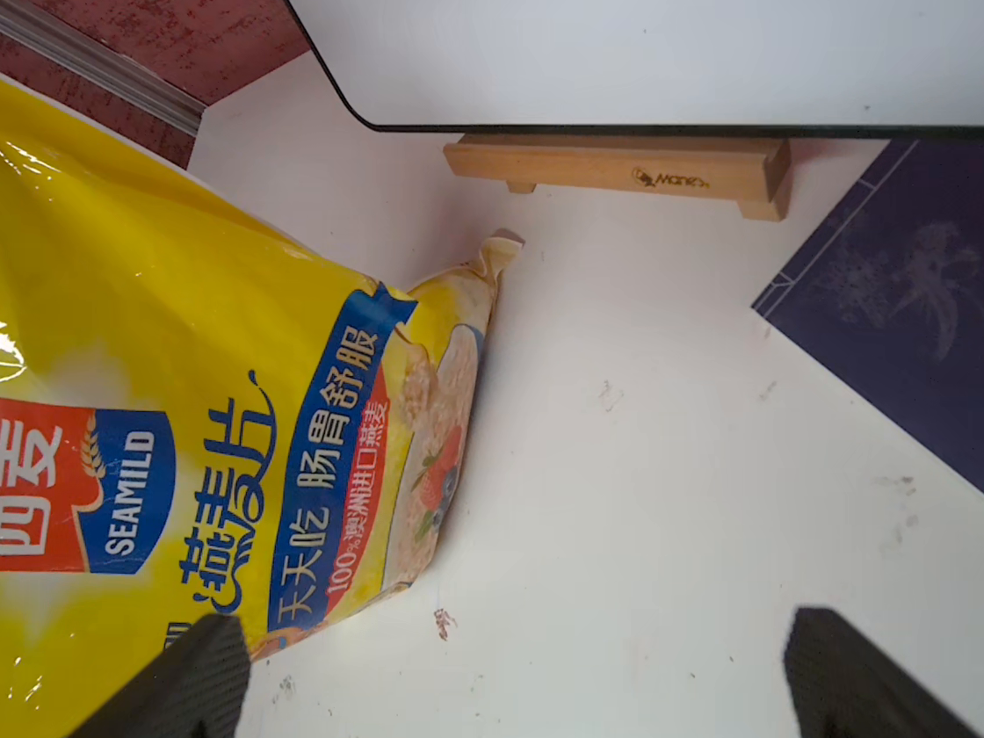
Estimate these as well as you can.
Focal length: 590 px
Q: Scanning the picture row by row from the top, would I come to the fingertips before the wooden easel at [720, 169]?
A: no
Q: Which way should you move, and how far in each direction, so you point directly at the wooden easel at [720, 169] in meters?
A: 0.086 right and 0.027 up
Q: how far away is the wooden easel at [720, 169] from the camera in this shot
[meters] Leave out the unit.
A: 0.245
